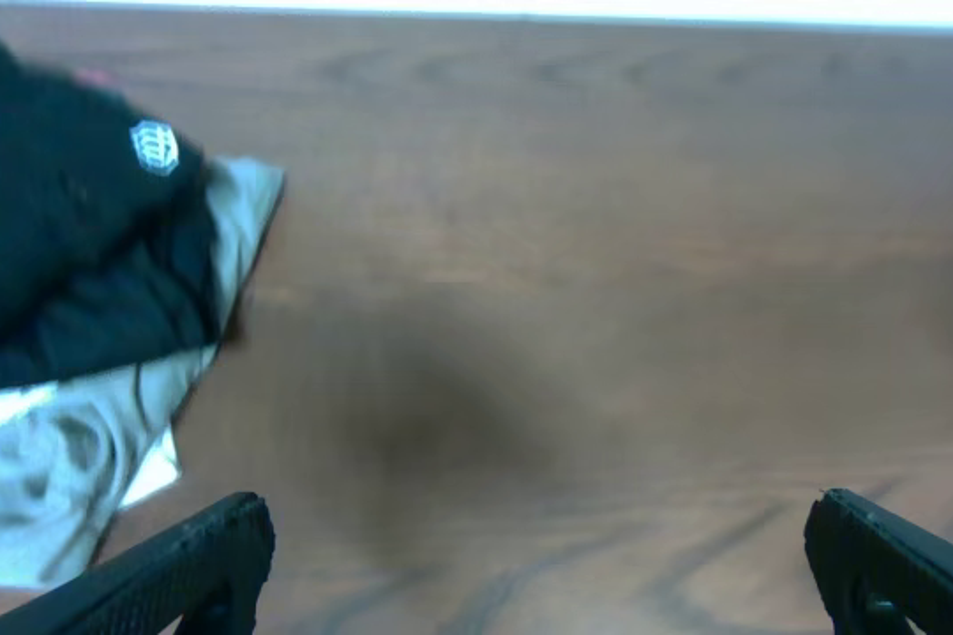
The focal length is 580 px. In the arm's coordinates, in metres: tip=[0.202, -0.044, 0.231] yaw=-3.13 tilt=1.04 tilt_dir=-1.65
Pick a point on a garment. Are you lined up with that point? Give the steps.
Garment: at (92, 221)
Where the gripper would land if lowered straight down: (468, 633)
Offset right in the picture ≈ -0.195 m
Offset up in the picture ≈ 0.160 m
Picture right, in the arm's axes = (cos(yaw), sin(yaw)) = (cos(-3.13), sin(-3.13)) = (-1.000, -0.012)
Picture up, in the arm's axes = (-sin(yaw), cos(yaw)) = (0.012, -1.000)
Move = offset right × picture right + offset up × picture up = -0.195 × (-1.000, -0.012) + 0.160 × (0.012, -1.000) = (0.197, -0.158) m
Target = tip + move = (0.202, -0.044) + (0.197, -0.158) = (0.399, -0.202) m
Length of the move = √(0.197² + (-0.158)²) = 0.253 m
Lined up (within 0.02 m)? 0.253 ≥ 0.02, so no
